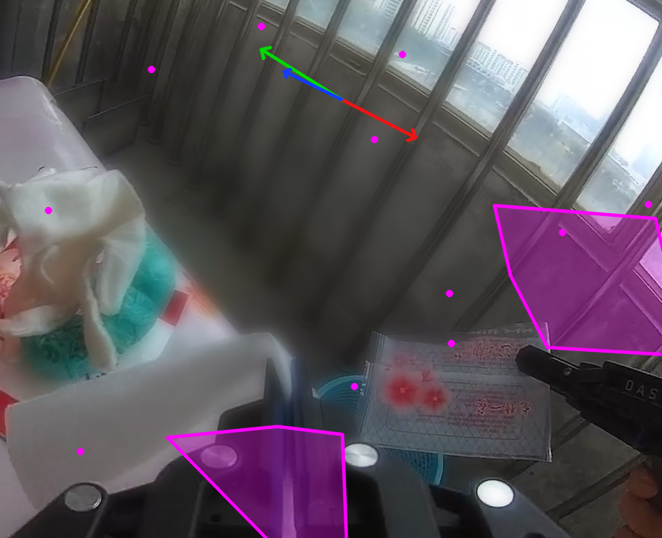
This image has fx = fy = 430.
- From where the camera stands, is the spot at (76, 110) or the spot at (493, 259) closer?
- The spot at (493, 259) is closer to the camera.
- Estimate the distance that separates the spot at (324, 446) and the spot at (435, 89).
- I'd say 78.7 centimeters.
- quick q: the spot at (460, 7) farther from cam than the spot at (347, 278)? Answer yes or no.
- no
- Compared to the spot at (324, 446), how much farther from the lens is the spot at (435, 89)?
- Roughly 66.3 centimeters farther from the camera.
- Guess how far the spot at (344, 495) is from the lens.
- Depth: 7.2 centimeters.
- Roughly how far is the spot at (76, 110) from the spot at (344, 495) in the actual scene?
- Around 146.9 centimeters, point to point.
